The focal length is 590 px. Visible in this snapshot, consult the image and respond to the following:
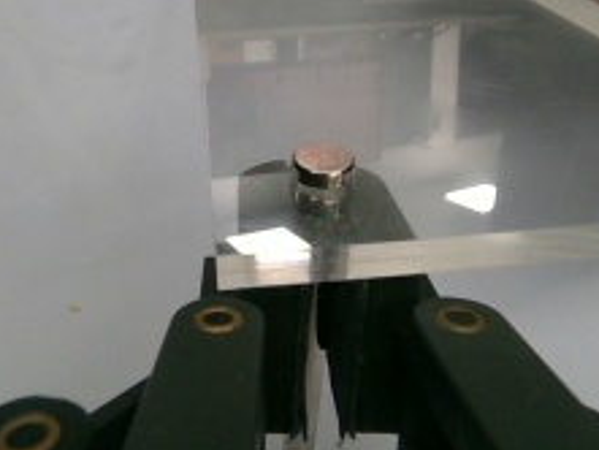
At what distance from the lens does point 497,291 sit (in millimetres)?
149

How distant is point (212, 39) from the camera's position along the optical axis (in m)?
0.200

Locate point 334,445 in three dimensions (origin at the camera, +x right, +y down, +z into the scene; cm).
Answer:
(0.6, 4.2, 11.7)

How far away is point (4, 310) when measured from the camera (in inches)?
5.54

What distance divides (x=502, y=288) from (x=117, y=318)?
3.72 inches

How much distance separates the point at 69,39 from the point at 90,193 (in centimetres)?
7.3

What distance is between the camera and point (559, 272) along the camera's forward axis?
15.8cm

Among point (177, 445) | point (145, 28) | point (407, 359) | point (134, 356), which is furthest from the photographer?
point (145, 28)

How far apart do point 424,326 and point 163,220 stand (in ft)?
0.336

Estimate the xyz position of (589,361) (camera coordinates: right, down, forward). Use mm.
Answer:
(68, 32, 148)

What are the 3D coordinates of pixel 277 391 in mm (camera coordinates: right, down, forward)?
(-3, 23, 83)

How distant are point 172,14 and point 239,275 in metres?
0.165

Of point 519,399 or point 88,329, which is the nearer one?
point 519,399

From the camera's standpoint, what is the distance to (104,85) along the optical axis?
0.190m

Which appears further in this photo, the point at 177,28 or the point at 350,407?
the point at 177,28

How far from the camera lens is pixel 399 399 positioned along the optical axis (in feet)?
0.269

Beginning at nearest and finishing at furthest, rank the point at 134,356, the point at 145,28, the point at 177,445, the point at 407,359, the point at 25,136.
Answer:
1. the point at 177,445
2. the point at 407,359
3. the point at 134,356
4. the point at 25,136
5. the point at 145,28

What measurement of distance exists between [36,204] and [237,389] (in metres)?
0.122

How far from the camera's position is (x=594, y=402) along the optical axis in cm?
14.1

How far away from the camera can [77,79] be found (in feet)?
0.623

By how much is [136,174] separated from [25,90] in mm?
55

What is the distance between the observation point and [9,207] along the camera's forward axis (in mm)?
158

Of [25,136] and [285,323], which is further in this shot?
[25,136]
